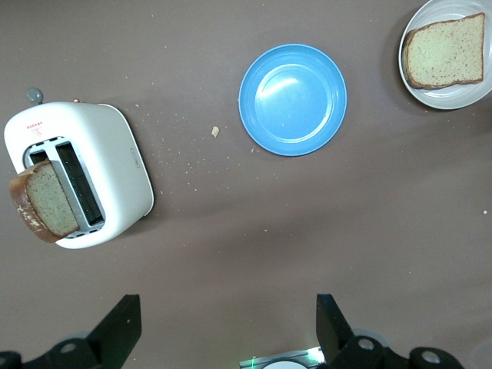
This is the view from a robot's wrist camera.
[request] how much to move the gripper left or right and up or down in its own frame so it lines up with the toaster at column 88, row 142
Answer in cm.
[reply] Move the gripper 22.4 cm left and 10.4 cm up.
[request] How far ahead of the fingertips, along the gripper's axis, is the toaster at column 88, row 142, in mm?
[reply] Roughly 276 mm ahead of the tips.
